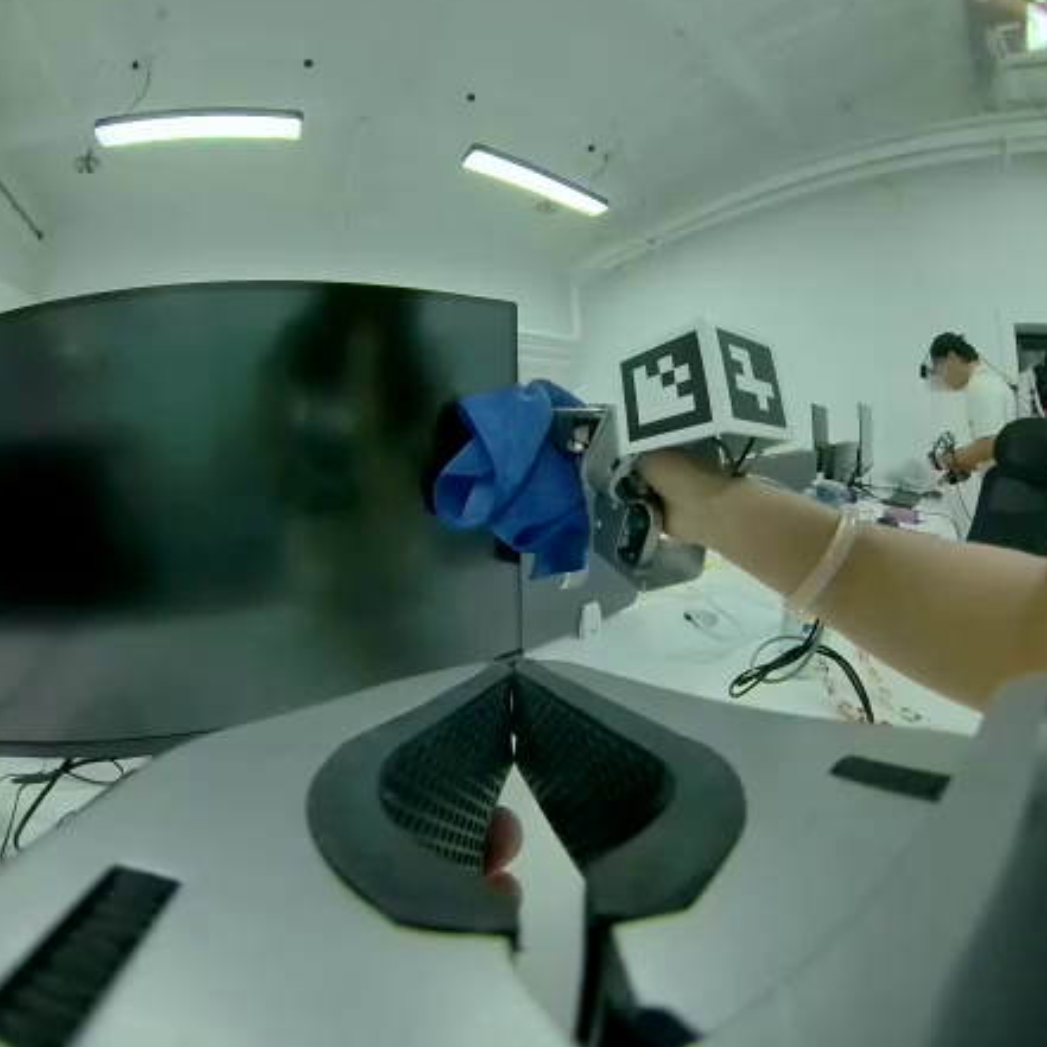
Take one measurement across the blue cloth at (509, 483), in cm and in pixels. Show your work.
Physical size ≈ 12.8 cm
Endpoints: (503, 390), (514, 546)
Size in the image = √((514 − 503)² + (546 − 390)²) = 156 px
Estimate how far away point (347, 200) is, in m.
2.249
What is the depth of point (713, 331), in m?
0.157
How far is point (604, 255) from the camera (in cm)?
309.9
